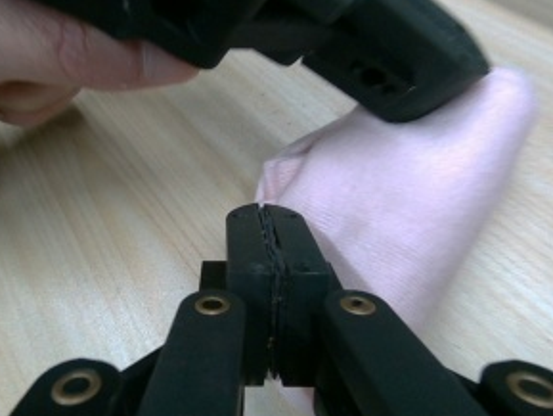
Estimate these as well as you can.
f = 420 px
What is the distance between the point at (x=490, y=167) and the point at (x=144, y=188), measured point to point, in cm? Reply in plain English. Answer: In the real scene, the point at (x=490, y=167) and the point at (x=144, y=188) are separated by 10.4 cm, point to point.
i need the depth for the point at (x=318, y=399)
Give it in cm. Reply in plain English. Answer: The camera is separated from the point at (x=318, y=399) by 7.4 cm.
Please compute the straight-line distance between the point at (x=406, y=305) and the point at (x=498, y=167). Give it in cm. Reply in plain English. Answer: A straight line from the point at (x=406, y=305) to the point at (x=498, y=167) would be 4.2 cm long.
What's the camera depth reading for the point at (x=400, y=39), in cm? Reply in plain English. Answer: The depth at the point at (x=400, y=39) is 9.3 cm.
